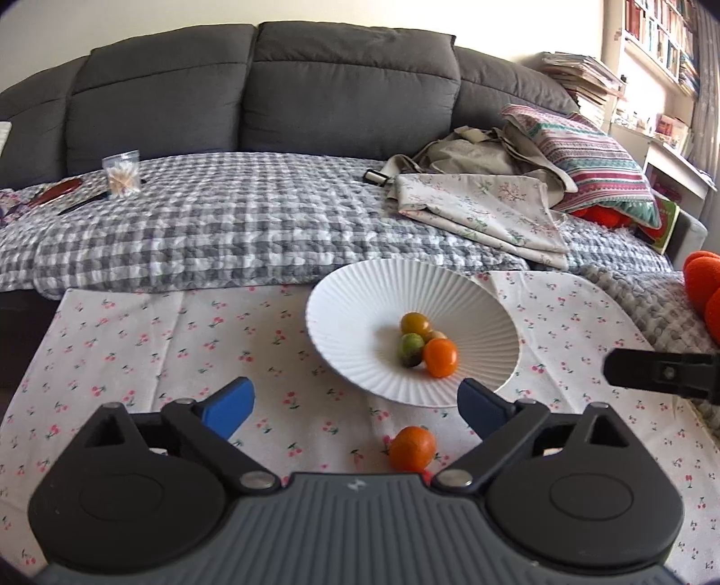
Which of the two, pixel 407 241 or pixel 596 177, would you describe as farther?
pixel 596 177

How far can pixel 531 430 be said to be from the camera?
75 millimetres

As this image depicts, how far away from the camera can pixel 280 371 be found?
0.306m

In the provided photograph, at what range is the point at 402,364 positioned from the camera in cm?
31.6

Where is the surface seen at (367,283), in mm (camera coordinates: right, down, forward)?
(14, -22, 384)

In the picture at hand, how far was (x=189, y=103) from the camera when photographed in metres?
0.694

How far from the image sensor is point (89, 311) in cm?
32.3

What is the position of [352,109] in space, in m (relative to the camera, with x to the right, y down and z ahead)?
(-0.008, -0.494, 0.760)

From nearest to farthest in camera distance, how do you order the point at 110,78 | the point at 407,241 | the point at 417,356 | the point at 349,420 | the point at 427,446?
the point at 427,446 → the point at 349,420 → the point at 417,356 → the point at 407,241 → the point at 110,78

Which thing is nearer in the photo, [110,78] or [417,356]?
[417,356]

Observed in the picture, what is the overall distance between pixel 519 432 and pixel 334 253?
0.365 meters

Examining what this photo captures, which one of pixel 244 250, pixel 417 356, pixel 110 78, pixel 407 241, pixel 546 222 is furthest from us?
pixel 110 78

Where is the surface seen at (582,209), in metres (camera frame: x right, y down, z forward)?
(0.512, -0.211, 0.610)

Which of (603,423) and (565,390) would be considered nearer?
(603,423)

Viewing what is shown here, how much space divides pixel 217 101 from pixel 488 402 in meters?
0.926

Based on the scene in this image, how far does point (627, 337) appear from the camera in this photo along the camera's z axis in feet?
1.156

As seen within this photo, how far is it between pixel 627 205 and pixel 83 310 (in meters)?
1.038

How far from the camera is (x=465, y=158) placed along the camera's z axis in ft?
2.188

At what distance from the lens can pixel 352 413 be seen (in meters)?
0.273

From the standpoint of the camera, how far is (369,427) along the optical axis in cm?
26.3

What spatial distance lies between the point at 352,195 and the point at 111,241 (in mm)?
378

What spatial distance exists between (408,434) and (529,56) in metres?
1.450

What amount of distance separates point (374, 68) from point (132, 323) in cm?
84.1
